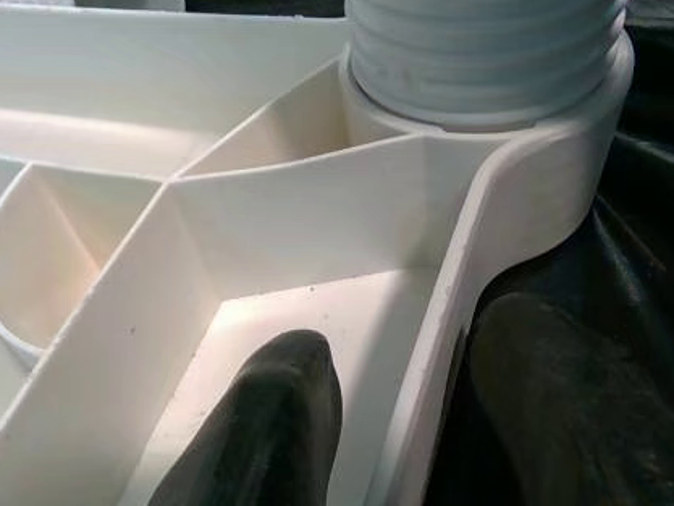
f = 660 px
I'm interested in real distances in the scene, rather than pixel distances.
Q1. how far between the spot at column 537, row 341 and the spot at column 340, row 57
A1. I'd say 8.5 cm.

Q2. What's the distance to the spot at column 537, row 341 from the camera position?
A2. Approximately 8.1 cm.

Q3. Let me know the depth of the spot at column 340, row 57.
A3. Depth: 14.3 cm.

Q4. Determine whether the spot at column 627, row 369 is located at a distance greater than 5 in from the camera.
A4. no

